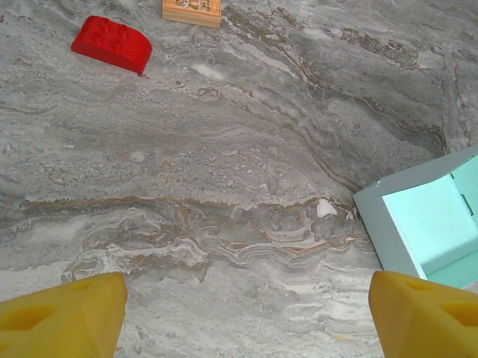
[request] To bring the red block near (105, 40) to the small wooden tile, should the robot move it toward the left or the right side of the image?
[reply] right
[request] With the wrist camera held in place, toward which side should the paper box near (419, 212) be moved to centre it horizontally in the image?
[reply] left
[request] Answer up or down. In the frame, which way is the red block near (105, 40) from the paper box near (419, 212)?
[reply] up
